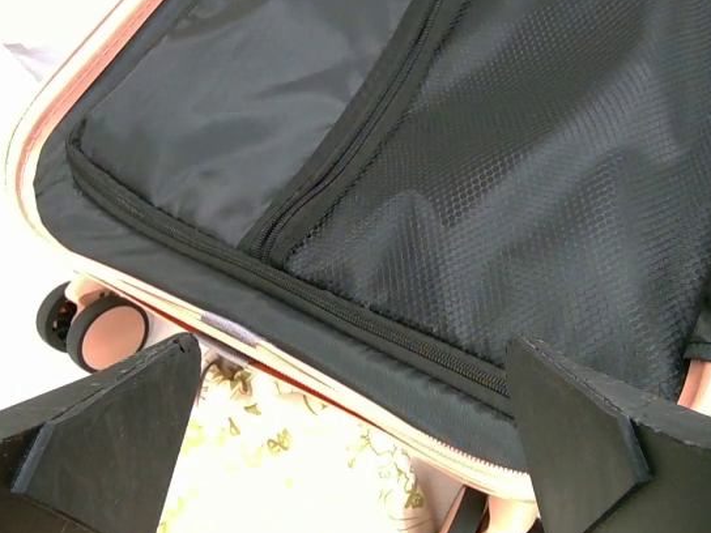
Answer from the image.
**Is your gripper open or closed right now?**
It is open.

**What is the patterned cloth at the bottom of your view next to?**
The patterned cloth is next to the edge of the suitcase.

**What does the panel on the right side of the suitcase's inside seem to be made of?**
It seems to be made of black mesh fabric.

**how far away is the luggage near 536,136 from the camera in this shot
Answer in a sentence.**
Seen from the camera, the luggage near 536,136 lies at a depth of 11 inches.

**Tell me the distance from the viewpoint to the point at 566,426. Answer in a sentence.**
The depth of the point at 566,426 is 4 inches.

